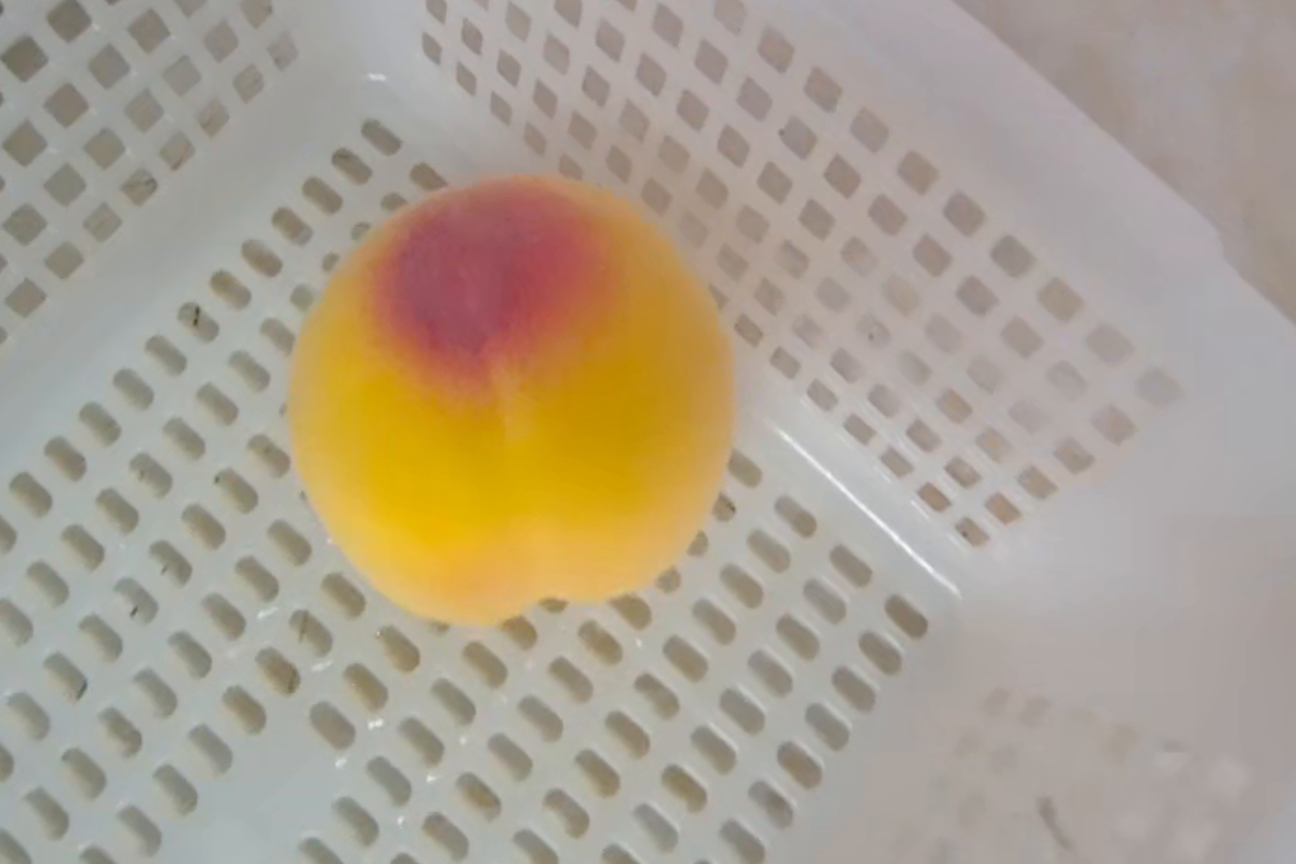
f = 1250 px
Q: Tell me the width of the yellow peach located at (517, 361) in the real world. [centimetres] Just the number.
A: 7.9
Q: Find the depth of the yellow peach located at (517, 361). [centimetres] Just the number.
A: 20.8
